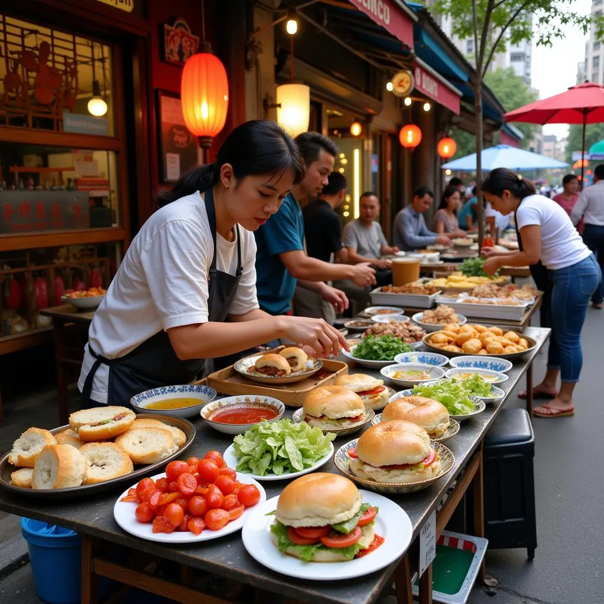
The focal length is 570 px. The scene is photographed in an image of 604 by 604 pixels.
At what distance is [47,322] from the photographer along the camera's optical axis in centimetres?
530

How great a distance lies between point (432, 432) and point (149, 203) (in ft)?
14.8

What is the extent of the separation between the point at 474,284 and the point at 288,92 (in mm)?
2962

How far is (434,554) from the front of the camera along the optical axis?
200 centimetres

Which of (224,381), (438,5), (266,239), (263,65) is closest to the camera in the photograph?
(224,381)

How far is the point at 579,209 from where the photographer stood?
10.2 metres

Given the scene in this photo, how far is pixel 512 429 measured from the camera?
323cm

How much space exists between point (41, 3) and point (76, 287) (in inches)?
97.4

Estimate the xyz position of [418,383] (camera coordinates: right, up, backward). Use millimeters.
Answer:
(566, -397, -2770)

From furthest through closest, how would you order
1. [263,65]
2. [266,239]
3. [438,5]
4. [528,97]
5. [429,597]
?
[528,97]
[438,5]
[263,65]
[266,239]
[429,597]

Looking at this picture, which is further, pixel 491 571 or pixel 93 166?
pixel 93 166

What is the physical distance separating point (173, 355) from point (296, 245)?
1579 millimetres

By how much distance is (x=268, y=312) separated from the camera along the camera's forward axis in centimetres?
395

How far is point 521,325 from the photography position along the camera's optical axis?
4.21 m

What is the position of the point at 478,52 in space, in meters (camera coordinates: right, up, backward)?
(2.22, 3.14, -7.16)

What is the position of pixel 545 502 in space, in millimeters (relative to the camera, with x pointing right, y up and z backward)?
(1676, -1380, -3914)

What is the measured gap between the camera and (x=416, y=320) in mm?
4258

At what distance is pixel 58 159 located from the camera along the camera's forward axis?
5.24 m

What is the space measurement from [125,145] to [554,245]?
165 inches

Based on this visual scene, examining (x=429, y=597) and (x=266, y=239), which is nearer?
(x=429, y=597)

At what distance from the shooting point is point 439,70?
1099cm

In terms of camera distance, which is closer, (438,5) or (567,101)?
(567,101)

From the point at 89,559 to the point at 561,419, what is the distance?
4756 mm
